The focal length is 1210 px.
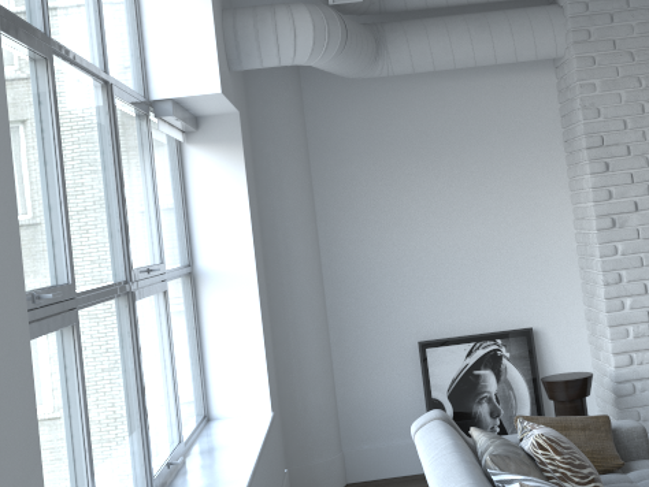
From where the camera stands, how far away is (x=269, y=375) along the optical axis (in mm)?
6470

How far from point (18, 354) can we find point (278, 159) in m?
5.30

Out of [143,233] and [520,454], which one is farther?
[143,233]

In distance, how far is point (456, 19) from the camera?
22.3ft

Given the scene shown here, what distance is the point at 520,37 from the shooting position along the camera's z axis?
6.76 metres

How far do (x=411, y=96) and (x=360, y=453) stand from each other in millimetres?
2135

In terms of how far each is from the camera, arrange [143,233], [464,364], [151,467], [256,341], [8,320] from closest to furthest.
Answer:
[8,320] < [151,467] < [256,341] < [464,364] < [143,233]

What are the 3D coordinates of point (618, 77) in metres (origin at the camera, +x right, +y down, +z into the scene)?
(1.64, -0.93, 6.65)

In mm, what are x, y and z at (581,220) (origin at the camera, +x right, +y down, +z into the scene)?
(1496, -128, 7001)

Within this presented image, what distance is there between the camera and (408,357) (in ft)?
23.9

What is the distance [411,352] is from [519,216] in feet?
3.39

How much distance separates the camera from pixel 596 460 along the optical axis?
16.0 feet

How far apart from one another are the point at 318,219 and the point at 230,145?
106 cm

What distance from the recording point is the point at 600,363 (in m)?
7.03

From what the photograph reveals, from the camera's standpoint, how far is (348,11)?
6749 mm

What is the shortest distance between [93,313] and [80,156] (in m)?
2.81

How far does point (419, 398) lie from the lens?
7.28 metres

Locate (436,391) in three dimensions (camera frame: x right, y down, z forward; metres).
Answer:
(0.66, 0.87, 7.18)

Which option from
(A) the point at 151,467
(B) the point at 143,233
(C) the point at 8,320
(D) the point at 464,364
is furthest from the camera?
(B) the point at 143,233

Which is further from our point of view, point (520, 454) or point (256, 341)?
point (256, 341)

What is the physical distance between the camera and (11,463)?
1.68 metres

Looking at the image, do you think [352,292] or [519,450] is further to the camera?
[352,292]

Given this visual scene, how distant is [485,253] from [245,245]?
5.33 ft
